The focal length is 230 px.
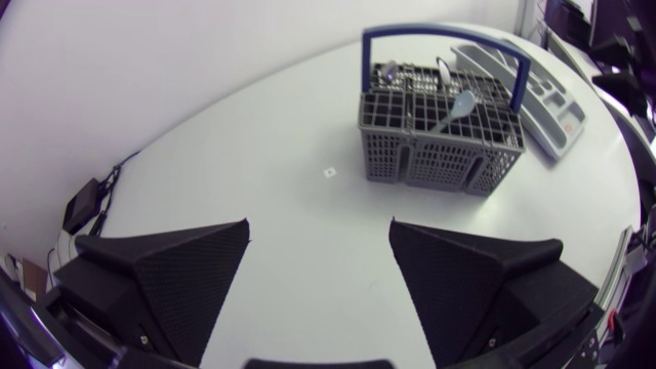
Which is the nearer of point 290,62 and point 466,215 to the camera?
point 466,215

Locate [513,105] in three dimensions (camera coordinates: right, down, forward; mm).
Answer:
(249, -79, 211)

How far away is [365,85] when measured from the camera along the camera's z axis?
0.926 feet

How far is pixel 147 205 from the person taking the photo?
429mm

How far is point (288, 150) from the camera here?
1.401 ft

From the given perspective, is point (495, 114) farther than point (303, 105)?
No

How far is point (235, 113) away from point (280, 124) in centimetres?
14.6

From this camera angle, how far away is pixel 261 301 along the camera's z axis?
279 millimetres

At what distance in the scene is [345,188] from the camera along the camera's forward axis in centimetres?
35.7

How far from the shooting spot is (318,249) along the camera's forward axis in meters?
0.310

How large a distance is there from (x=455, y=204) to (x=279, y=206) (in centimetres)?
27.4

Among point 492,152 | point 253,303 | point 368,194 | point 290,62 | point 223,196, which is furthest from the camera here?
point 290,62

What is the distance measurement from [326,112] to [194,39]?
0.372 metres

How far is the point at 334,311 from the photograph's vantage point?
0.257 m

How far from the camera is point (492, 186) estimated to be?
26.8 centimetres

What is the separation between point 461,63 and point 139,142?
910mm

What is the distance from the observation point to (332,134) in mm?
427

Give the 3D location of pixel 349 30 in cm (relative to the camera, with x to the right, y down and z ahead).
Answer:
(9.1, -40.4, 59.7)

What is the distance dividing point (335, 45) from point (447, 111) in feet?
1.598

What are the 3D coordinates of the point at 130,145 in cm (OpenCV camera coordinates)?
(-57.1, -6.8, 53.6)

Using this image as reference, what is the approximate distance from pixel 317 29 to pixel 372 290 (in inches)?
24.45

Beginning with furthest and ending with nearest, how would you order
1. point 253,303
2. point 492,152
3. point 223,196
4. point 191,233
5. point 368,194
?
point 223,196, point 368,194, point 253,303, point 492,152, point 191,233

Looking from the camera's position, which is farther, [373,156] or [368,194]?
[368,194]
